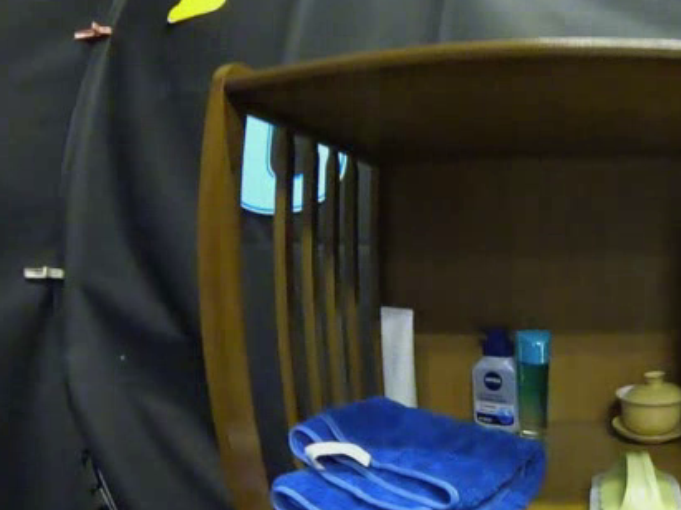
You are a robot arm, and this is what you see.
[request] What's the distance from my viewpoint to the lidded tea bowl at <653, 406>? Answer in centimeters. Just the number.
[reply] 46.2
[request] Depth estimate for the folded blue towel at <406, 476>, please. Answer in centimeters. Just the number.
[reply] 37.0
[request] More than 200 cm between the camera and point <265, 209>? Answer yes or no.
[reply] no
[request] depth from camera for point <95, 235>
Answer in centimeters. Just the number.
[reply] 124.6
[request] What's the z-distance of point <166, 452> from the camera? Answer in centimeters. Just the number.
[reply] 122.2
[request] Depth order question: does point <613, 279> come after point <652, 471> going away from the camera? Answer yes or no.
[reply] yes
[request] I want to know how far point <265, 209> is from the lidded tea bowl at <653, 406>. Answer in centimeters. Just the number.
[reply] 82.3
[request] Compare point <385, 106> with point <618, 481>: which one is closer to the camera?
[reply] point <618, 481>
